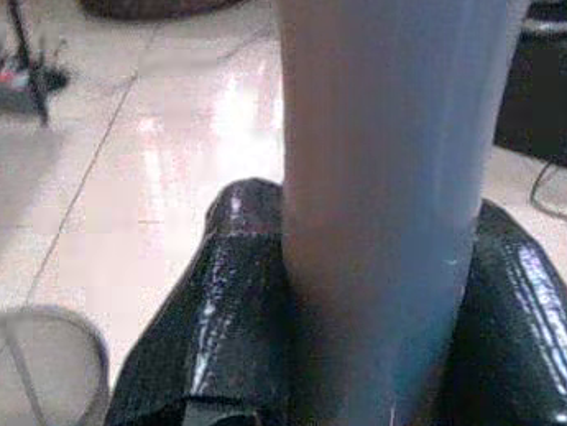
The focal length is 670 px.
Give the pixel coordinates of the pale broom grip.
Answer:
[403,56]

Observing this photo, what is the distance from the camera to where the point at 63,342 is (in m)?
0.827

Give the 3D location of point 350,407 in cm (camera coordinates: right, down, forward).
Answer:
(0.7, 2.1, 7.3)

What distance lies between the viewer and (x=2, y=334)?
806 mm

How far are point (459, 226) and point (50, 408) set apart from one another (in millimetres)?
919

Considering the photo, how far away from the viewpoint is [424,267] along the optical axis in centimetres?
6.2

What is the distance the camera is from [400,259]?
2.39 inches

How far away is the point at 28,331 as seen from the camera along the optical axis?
0.816 meters

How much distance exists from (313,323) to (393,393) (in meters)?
0.012

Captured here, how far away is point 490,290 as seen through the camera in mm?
69

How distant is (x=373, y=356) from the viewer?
0.223 feet

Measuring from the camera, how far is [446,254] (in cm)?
6.2

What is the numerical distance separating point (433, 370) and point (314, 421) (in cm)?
1.5

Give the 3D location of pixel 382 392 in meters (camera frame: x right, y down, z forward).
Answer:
(0.010, 0.019, 0.071)
